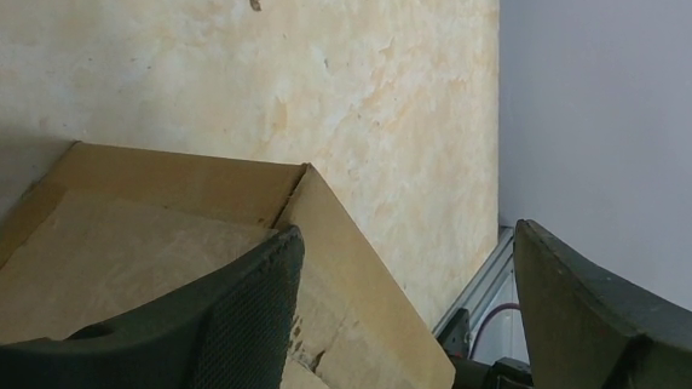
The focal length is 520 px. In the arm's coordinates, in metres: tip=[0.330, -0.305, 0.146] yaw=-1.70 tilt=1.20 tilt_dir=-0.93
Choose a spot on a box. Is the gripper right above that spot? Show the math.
Box: pixel (138, 218)
Where the gripper would land: (331, 221)
Gap right in the image ≈ -0.028 m
Gap up in the image ≈ 0.000 m
Image right, in the arm's axes = (cos(yaw), sin(yaw)) = (cos(-1.70), sin(-1.70)) = (-0.129, -0.992)
Image up, in the arm's axes = (-sin(yaw), cos(yaw)) = (0.992, -0.129)
Move = gap right × image right + gap up × image up = -0.028 × (-0.129, -0.992) + 0.000 × (0.992, -0.129) = (0.004, 0.028) m
Goal = tip + move = (0.330, -0.305) + (0.004, 0.028) = (0.334, -0.277) m
Distance to move = √(0.004² + 0.028²) = 0.028 m
Lined up (within 0.02 m)? 0.028 ≥ 0.02, so no
